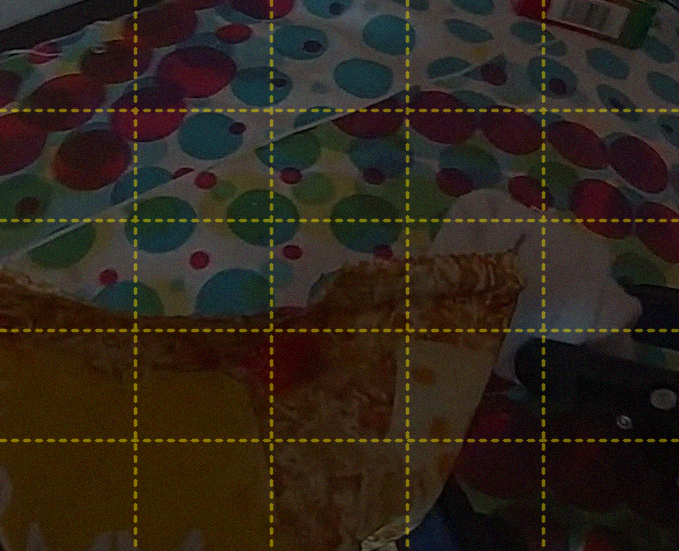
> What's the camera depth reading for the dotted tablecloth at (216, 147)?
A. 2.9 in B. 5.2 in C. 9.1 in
C
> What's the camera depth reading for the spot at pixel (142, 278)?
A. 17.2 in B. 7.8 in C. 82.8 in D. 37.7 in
B
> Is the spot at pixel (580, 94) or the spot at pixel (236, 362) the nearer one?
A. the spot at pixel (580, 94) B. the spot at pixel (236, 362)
B
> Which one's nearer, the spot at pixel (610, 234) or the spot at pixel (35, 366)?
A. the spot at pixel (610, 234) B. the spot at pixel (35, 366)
B
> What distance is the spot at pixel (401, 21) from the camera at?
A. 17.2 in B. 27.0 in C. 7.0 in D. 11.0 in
D
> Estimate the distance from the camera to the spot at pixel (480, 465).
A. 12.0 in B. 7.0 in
B
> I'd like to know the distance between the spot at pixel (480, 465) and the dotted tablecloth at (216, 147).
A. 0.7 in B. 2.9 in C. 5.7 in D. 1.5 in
C
